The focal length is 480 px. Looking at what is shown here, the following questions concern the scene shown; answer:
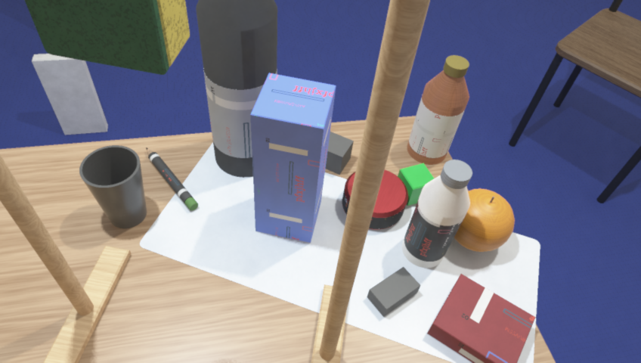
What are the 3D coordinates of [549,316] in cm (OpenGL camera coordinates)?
(69.6, -40.9, -145.5)

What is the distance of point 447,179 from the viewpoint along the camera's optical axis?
49.9cm

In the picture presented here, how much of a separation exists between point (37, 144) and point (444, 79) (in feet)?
5.345

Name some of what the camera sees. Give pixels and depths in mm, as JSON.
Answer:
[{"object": "bottle", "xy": [438, 215], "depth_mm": 521}, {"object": "box", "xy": [481, 324], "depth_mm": 526}, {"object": "cup", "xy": [122, 195], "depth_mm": 547}]

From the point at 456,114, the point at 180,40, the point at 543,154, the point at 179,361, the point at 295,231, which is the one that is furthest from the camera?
the point at 543,154

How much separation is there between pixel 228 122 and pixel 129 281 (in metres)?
0.222

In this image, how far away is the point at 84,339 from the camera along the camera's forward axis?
0.499 metres

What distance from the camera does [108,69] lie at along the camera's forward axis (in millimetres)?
2045

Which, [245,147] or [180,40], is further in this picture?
[245,147]

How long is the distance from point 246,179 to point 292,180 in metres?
0.163

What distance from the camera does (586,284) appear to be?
1538mm

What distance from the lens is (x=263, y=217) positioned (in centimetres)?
58.8

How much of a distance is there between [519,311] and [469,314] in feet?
0.197

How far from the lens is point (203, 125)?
187.1 cm

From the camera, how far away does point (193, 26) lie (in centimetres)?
230.7

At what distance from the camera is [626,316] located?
58.09 inches

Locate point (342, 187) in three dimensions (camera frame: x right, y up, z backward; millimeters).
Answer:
(30, -8, -675)

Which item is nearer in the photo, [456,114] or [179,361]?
[179,361]
